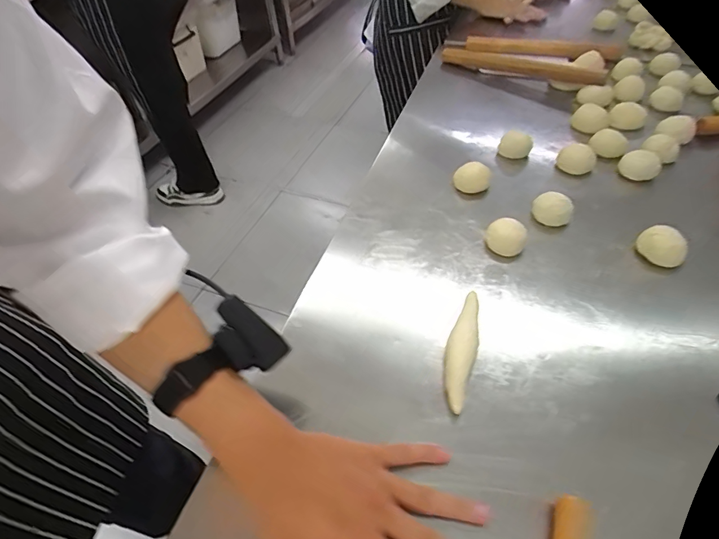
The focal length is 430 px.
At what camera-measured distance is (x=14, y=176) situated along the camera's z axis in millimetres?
252

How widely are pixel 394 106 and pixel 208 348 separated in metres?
1.37

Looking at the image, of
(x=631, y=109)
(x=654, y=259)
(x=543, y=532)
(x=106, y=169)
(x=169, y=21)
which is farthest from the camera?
(x=169, y=21)

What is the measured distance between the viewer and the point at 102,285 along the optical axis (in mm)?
300

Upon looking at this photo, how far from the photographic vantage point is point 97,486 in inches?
24.38

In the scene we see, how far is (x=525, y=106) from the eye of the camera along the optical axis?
79.5 centimetres

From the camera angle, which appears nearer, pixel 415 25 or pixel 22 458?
pixel 22 458

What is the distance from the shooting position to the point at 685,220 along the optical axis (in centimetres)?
53.2

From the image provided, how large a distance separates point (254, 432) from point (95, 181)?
0.21m

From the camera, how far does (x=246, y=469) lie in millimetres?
313

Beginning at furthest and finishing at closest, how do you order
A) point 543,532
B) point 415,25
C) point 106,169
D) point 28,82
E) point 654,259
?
point 415,25, point 654,259, point 543,532, point 106,169, point 28,82

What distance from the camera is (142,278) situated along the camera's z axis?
311mm

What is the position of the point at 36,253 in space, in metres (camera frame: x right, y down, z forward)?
(-0.220, -0.011, 0.292)

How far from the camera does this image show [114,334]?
0.30m

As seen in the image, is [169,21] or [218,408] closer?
[218,408]

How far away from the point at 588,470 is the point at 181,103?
191.1 cm

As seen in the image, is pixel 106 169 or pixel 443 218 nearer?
pixel 106 169

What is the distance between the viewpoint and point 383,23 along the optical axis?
1234 mm

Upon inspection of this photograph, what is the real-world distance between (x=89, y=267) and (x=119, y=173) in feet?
0.23

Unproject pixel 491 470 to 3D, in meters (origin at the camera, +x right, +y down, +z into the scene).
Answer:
(0.112, 0.170, 0.361)

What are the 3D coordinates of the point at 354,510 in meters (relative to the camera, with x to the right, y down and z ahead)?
(-0.003, 0.169, 0.300)

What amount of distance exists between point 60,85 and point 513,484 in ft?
1.42

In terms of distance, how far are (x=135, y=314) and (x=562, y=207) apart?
48.7cm
